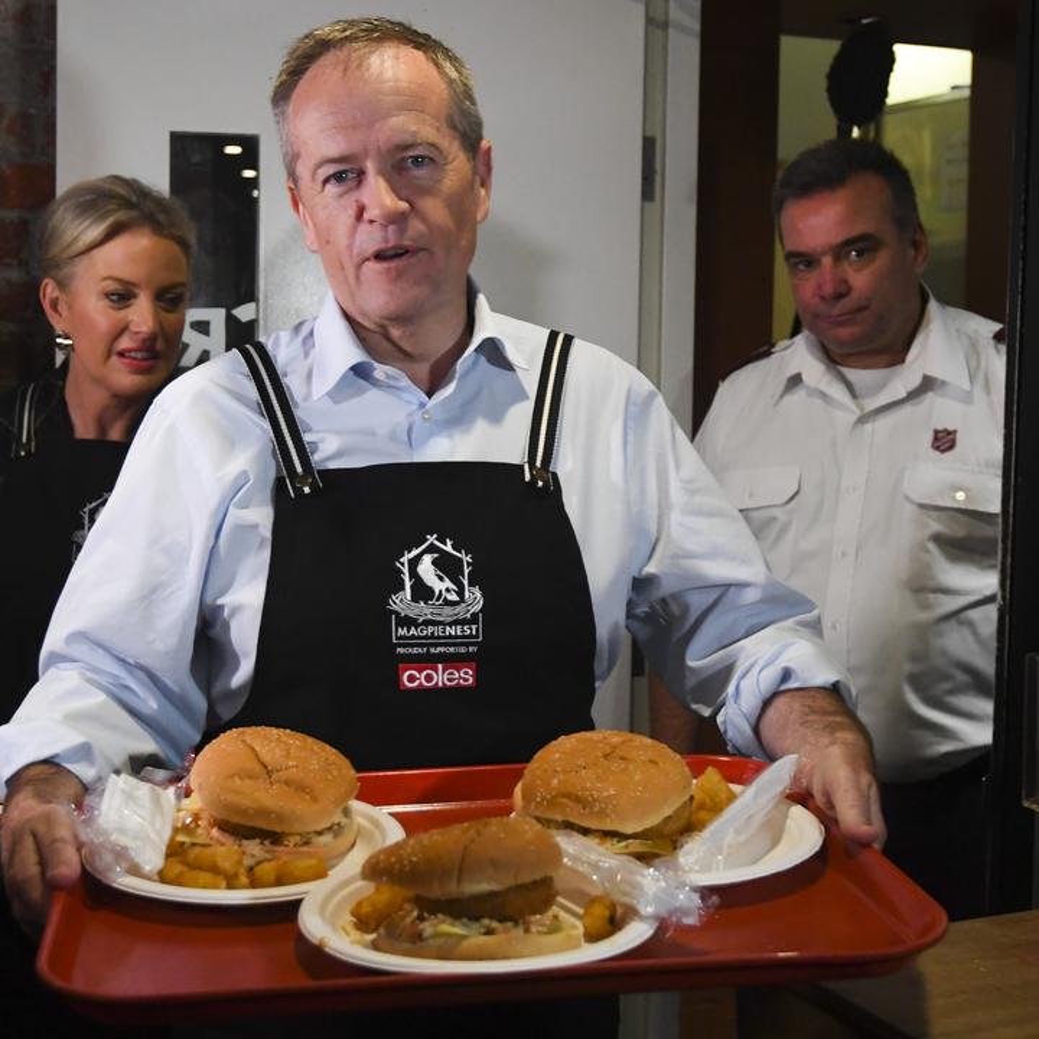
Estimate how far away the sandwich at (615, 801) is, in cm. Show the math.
Opposite edges: (531, 759), (690, 817)
Real span: about 17.1 cm
Span in pixels = sqrt((690 - 531)^2 + (817 - 759)^2) = 169 px
Focal length: about 1530 px
Depth = focal length * real span / span in pixels = 1530 * 17.1 / 169 = 154.8 cm
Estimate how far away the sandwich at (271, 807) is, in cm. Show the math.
Opposite edges: (173, 830), (358, 830)
Real span: about 18.1 cm
Span in pixels = 358 - 173 = 185 px
Depth = focal length * real span / span in pixels = 1530 * 18.1 / 185 = 149.7 cm
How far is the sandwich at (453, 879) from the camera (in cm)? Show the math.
Opposite edges: (350, 914), (556, 883)
Real span: about 17.4 cm
Span in pixels = sqrt((556 - 350)^2 + (914 - 883)^2) = 208 px
Depth = focal length * real span / span in pixels = 1530 * 17.4 / 208 = 128.0 cm
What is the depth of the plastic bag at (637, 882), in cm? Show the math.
Opposite edges: (560, 850), (705, 911)
Real span: about 13.7 cm
Span in pixels = sqrt((705 - 560)^2 + (911 - 850)^2) = 157 px
Depth = focal length * real span / span in pixels = 1530 * 13.7 / 157 = 133.5 cm
